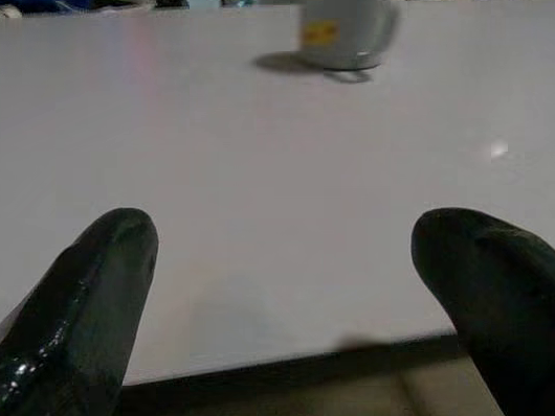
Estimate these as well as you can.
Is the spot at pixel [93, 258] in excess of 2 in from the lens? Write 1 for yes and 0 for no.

1

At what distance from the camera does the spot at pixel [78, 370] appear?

6.3 cm

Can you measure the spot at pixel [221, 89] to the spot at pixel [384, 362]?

25.8 cm

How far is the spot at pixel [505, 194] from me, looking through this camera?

20.0 cm

